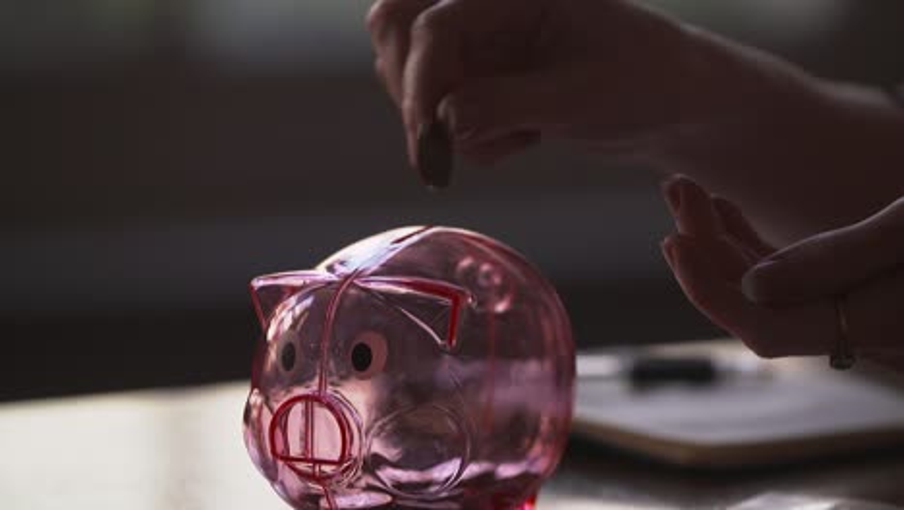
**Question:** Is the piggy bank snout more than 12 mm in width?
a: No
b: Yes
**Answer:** b: Yes

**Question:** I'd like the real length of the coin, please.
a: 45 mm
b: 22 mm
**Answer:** b: 22 mm

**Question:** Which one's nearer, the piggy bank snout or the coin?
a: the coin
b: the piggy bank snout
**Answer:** b: the piggy bank snout

